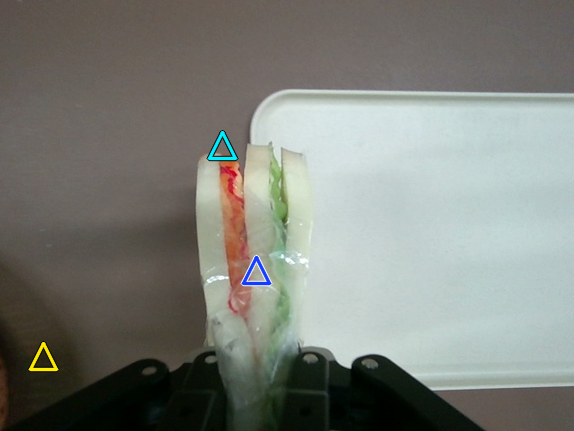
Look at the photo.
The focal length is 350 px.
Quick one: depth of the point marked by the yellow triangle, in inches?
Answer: 12.2 inches.
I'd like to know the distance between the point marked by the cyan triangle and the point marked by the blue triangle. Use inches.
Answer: 7.2 inches.
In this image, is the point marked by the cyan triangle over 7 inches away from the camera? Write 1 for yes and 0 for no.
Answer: 1
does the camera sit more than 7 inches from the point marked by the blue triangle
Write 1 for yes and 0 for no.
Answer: 0
